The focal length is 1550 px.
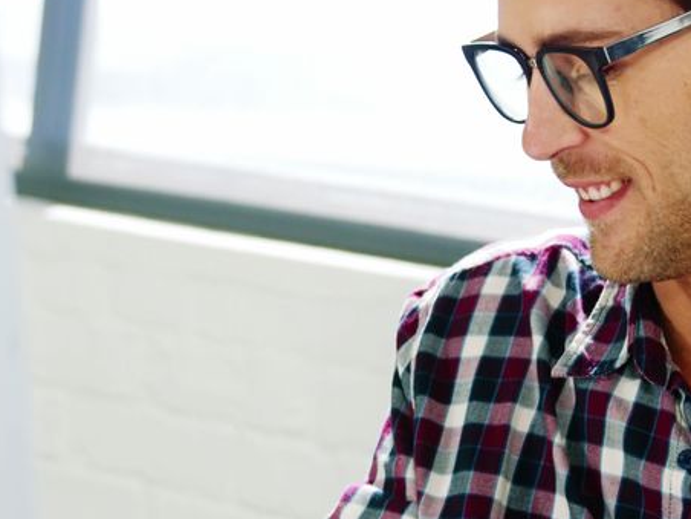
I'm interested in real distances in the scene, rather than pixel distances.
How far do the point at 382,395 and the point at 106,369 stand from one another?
475 mm

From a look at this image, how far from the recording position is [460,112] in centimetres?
204

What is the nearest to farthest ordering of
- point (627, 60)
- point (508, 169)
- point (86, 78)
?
point (627, 60)
point (508, 169)
point (86, 78)

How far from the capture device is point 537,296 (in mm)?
1313

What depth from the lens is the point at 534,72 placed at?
1.24m

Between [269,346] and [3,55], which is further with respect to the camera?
[3,55]

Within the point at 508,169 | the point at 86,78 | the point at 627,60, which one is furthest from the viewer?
the point at 86,78

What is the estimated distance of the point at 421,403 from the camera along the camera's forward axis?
4.29ft

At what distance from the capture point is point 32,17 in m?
2.40

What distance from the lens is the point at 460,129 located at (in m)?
2.04

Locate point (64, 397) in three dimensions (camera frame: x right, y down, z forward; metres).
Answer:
(-0.40, 0.20, 2.23)

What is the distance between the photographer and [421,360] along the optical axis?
1319mm

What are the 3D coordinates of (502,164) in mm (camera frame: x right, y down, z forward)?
(203, -123, 2011)

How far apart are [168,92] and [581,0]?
117 centimetres

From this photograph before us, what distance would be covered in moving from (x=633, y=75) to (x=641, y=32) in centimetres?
3

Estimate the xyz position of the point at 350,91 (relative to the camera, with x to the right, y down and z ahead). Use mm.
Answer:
(8, -232, 2147)

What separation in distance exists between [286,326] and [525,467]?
0.78m

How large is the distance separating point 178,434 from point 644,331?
40.7 inches

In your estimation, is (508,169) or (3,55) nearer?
(508,169)

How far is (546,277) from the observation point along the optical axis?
1330 millimetres

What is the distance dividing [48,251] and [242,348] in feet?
1.13

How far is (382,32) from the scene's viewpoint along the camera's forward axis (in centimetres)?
210

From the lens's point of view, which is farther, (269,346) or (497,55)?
(269,346)
